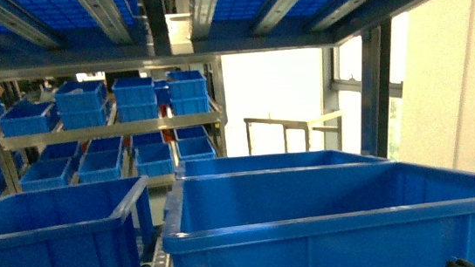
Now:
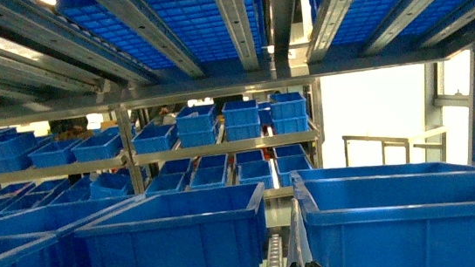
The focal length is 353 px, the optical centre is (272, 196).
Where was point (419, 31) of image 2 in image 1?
[309, 13]
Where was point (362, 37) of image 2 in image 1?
[251, 13]
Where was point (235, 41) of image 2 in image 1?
[85, 4]
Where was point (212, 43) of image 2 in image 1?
[59, 5]
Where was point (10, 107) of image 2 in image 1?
out of view
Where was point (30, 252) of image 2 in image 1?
out of view
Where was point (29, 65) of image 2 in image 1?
out of view
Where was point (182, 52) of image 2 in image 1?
[13, 14]
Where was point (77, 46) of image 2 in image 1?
out of view
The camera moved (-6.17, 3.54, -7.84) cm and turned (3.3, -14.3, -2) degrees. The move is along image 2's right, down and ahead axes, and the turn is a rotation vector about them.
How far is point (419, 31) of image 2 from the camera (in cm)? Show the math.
Same point in image 1: (309, 13)
Lens distortion: small
Corrected for the turn = (309, 13) rotated by (-3.3, 14.3, 2) degrees = (406, 31)
Shift in x = 406 - 419 = -13 px
Pixels from centre = 406 - 272 = 134 px
Depth = (focal length * move right - pixels from centre * move ahead) / shift = (353 * (-6.17) - 134 * (-7.84)) / (-13) = (-2178.01 - (-1050.56)) / (-13) = -1127.45 / (-13) = 86.7 cm
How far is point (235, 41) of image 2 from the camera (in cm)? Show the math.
Same point in image 1: (85, 4)
Lens distortion: small
Corrected for the turn = (85, 4) rotated by (-3.3, 14.3, 2) degrees = (195, 41)
Shift in x = 195 - 235 = -40 px
Pixels from centre = 195 - 272 = -77 px
Depth = (focal length * move right - pixels from centre * move ahead) / shift = (353 * (-6.17) - (-77) * (-7.84)) / (-40) = (-2178.01 - 603.68) / (-40) = -2781.69 / (-40) = 69.5 cm
